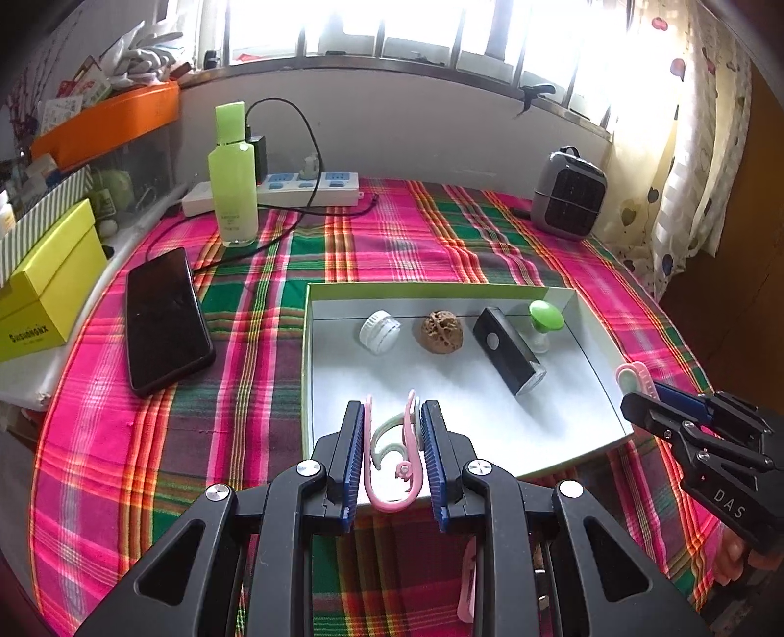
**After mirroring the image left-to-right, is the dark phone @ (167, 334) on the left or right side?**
right

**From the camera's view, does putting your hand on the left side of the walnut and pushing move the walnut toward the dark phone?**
no

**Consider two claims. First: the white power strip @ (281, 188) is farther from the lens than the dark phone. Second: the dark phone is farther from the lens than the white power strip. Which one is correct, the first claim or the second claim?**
the first claim

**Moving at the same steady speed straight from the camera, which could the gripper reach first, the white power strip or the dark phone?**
the dark phone

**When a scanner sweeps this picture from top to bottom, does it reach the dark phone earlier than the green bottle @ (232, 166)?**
no

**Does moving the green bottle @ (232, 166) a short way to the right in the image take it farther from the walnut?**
no

